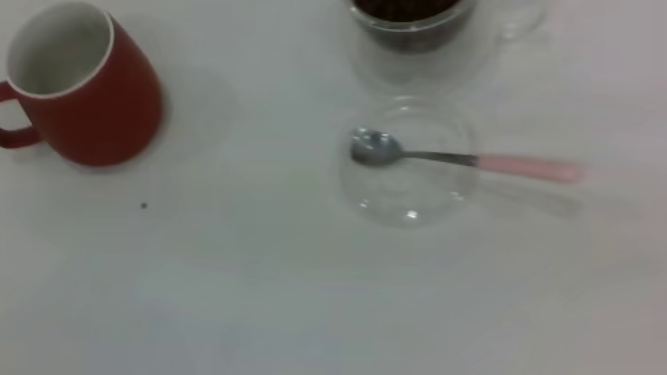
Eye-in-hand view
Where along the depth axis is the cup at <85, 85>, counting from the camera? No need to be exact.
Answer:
Approximately 52cm.
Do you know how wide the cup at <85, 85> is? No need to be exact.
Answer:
Approximately 11cm.
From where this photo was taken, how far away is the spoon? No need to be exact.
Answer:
Approximately 54cm.
